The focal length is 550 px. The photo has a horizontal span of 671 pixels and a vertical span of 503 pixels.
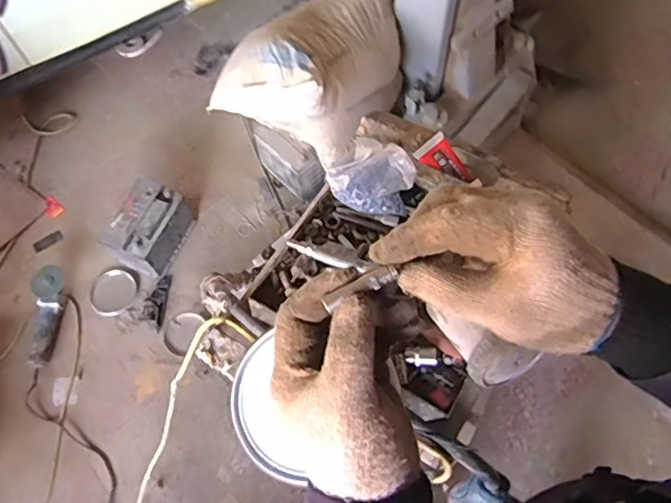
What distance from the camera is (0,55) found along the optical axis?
1.67 meters

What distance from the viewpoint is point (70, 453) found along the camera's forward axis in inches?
60.10

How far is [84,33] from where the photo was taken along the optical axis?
1.78 m

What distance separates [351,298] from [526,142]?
1.71 m

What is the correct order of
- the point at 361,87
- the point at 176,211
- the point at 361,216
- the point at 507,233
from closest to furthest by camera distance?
the point at 507,233, the point at 361,216, the point at 361,87, the point at 176,211

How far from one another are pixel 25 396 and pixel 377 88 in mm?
1341

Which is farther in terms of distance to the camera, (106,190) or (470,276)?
(106,190)

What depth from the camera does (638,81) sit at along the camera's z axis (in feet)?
6.36

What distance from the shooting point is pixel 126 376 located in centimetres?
162.2

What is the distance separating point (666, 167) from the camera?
1.82 metres

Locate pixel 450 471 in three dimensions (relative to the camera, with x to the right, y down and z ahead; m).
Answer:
(0.140, 0.268, 0.678)

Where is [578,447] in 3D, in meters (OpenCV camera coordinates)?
(0.649, 0.525, 1.501)

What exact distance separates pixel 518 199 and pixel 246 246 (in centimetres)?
153.2

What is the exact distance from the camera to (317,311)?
35.5cm

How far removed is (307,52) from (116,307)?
948mm

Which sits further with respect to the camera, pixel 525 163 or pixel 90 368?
pixel 525 163

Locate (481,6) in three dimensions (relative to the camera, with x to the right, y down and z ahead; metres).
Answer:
(0.402, -0.677, 1.538)

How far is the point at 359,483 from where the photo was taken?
32.3cm

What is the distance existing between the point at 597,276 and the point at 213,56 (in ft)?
6.69

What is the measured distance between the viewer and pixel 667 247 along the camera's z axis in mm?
1666

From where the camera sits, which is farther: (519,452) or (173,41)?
(173,41)

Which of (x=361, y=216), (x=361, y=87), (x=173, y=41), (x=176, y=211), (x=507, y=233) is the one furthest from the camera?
(x=173, y=41)

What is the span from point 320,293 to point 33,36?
5.764ft
